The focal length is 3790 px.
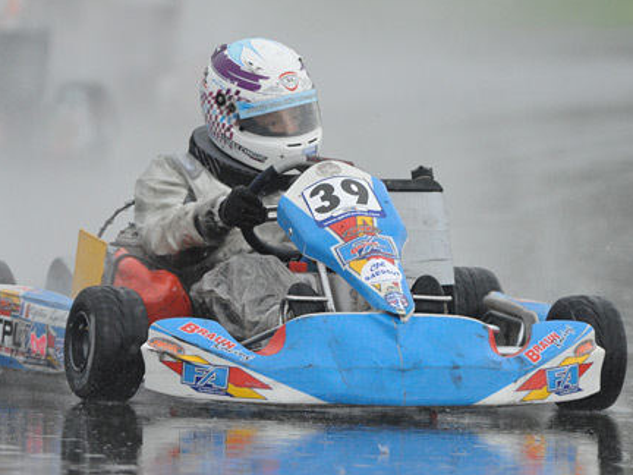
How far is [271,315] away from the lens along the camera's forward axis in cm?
1476

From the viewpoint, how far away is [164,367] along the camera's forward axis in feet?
45.1

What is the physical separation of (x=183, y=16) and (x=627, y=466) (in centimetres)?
3570

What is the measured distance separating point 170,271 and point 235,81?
945 mm

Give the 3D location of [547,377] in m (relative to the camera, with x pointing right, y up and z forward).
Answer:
(0.84, -0.51, 13.86)

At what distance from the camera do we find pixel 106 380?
1444 cm

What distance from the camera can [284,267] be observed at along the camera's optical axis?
15.3m

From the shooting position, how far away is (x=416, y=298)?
559 inches

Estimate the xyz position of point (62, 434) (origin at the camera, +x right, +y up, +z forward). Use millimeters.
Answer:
(-864, -670, 12889)

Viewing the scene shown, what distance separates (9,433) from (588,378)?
251cm

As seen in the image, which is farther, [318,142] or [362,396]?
[318,142]

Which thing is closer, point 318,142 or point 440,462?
point 440,462

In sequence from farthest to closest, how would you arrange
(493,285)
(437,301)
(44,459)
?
(493,285) → (437,301) → (44,459)

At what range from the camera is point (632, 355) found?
63.0 ft

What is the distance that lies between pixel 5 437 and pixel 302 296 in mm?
1765

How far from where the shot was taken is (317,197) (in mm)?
14758

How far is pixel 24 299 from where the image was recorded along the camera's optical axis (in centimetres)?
1661

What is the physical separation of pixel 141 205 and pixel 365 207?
182 cm

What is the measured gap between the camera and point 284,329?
1358 cm

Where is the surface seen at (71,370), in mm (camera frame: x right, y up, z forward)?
(-967, -522, 14944)

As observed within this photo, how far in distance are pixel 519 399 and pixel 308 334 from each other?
814mm

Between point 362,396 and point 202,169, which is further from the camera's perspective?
point 202,169

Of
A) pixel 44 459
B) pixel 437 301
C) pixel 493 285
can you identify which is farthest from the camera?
pixel 493 285
